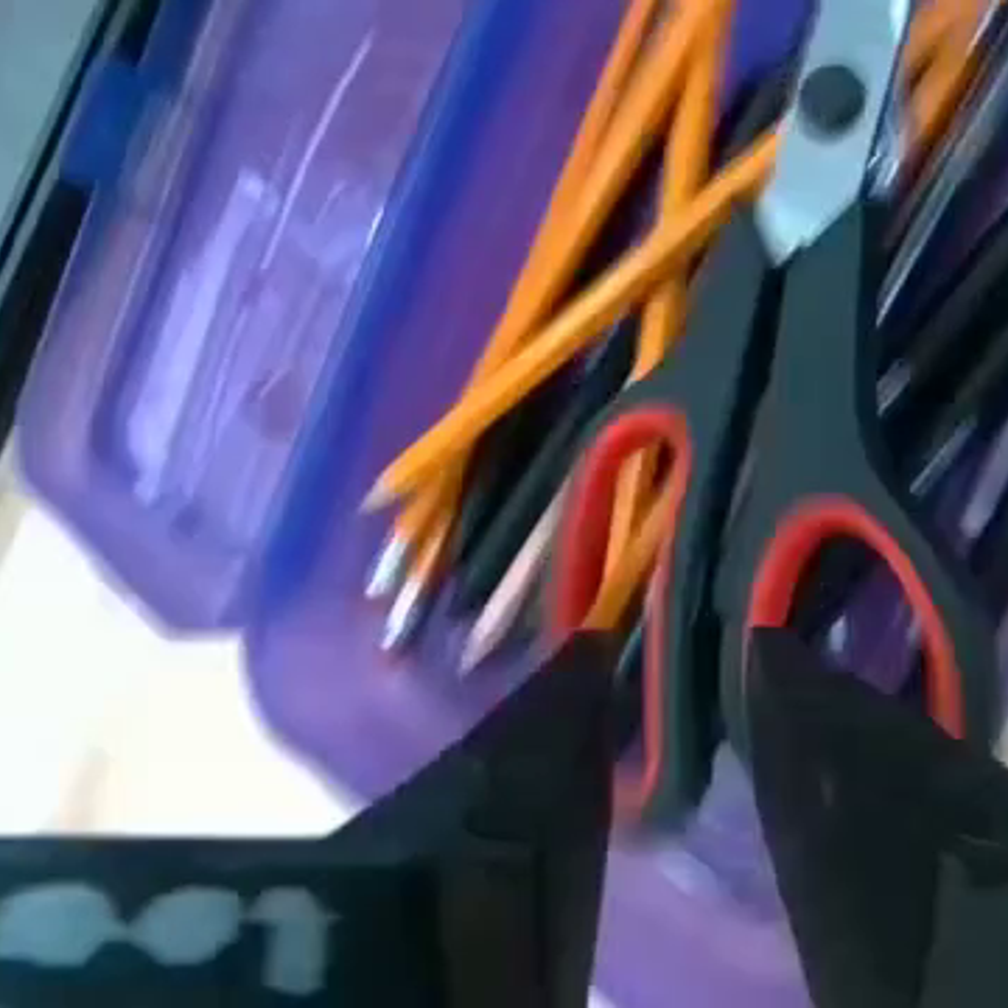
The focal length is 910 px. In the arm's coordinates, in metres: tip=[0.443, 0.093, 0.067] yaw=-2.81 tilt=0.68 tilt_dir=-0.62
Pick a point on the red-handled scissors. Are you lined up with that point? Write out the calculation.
Red-handled scissors: pixel (793, 368)
Where the gripper would land, going straight down: (813, 677)
Offset right in the image ≈ 0.011 m (measured in the arm's xy plane; from this camera angle, the point appears left of the landing spot)
Offset up in the image ≈ 0.042 m
Image right, in the arm's axes = (cos(yaw), sin(yaw)) = (cos(-2.81), sin(-2.81)) = (-0.946, -0.326)
Image up, in the arm's axes = (-sin(yaw), cos(yaw)) = (0.326, -0.946)
Move = offset right × image right + offset up × image up = 0.011 × (-0.946, -0.326) + 0.042 × (0.326, -0.946) = (0.003, -0.043) m
Goal = tip + move = (0.443, 0.093) + (0.003, -0.043) = (0.446, 0.050) m
Distance to move = √(0.003² + (-0.043)²) = 0.043 m
Lined up (within 0.02 m)? 0.043 ≥ 0.02, so no
